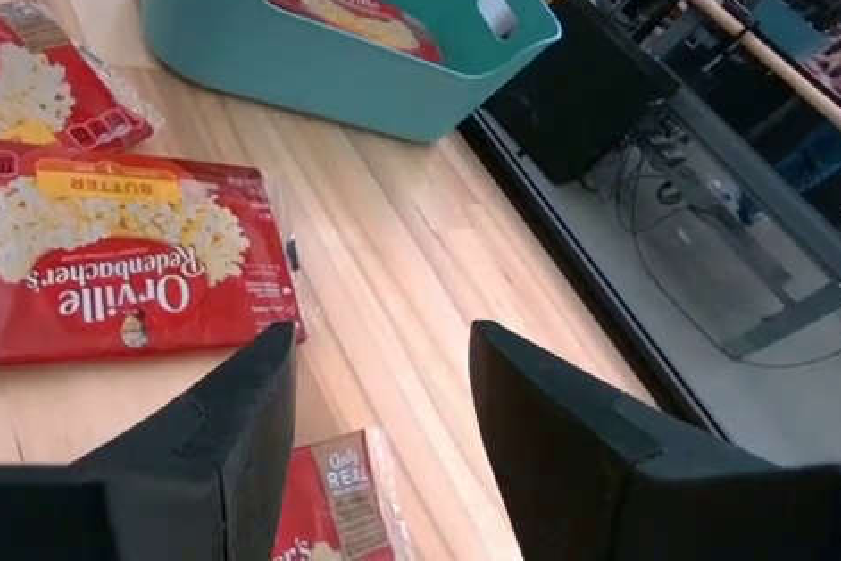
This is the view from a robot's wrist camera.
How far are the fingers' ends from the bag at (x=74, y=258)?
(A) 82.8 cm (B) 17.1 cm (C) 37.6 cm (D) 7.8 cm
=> (B) 17.1 cm
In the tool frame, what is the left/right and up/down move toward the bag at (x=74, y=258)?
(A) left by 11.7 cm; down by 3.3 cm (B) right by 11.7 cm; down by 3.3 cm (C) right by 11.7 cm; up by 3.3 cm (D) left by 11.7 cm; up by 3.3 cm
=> (A) left by 11.7 cm; down by 3.3 cm
